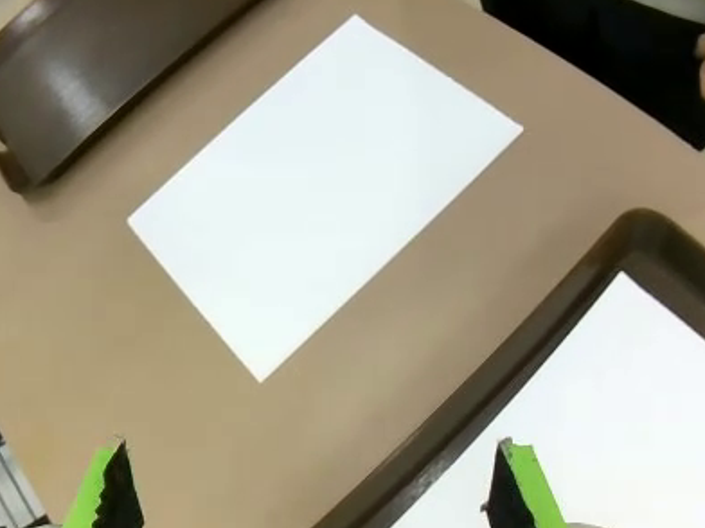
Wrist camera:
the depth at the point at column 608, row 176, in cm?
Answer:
48.9
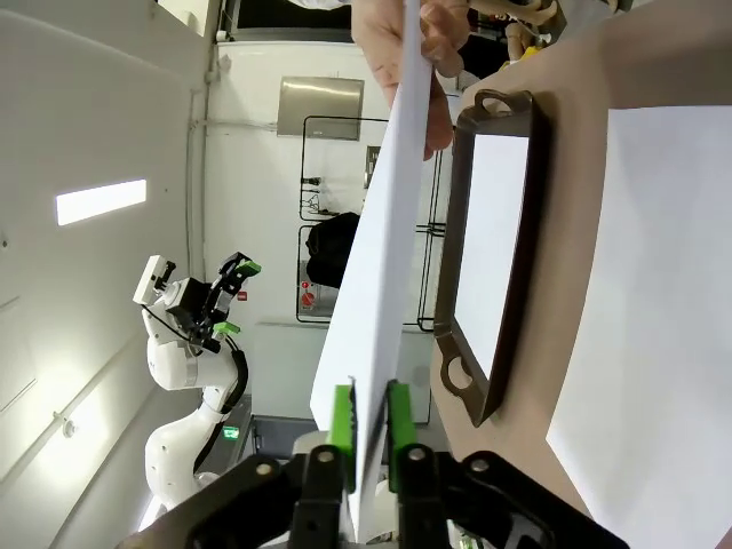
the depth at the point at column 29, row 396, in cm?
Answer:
161.4
